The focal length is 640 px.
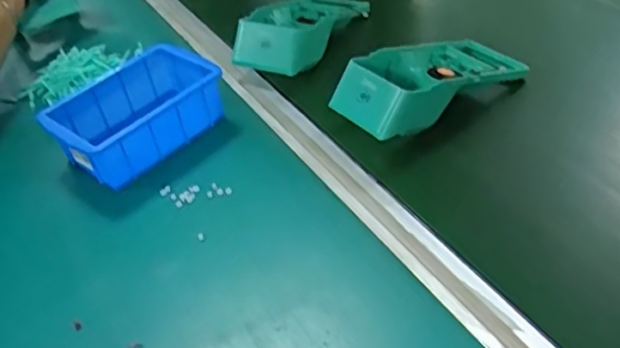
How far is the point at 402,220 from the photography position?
481mm

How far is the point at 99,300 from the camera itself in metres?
0.45

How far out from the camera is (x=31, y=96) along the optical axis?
67.4cm

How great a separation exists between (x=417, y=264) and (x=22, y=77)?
19.76 inches

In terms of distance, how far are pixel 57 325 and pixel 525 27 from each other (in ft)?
2.79

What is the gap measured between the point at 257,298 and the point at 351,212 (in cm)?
10.6

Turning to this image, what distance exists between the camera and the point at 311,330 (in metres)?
0.41

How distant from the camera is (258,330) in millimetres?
411

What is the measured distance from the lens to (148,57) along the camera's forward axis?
619mm

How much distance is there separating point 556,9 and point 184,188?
0.70 meters

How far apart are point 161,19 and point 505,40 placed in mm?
580

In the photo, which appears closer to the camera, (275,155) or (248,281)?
(248,281)

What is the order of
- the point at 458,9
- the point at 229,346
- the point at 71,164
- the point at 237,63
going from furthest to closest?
the point at 458,9 → the point at 237,63 → the point at 71,164 → the point at 229,346

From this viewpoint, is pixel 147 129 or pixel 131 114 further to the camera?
pixel 131 114

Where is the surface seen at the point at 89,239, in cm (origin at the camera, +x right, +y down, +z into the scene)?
(-17.4, 5.2, 50.3)

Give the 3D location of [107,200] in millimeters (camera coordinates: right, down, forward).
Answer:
(-172, 22, 541)

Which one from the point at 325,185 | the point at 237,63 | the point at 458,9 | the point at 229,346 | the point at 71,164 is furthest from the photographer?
the point at 458,9

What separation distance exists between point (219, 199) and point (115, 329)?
5.58 inches

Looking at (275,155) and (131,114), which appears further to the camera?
(131,114)

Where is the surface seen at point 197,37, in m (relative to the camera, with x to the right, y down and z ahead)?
(-0.121, -0.148, 0.687)

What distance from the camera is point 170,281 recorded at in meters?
0.45

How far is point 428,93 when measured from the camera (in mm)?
536

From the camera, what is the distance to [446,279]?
441 millimetres
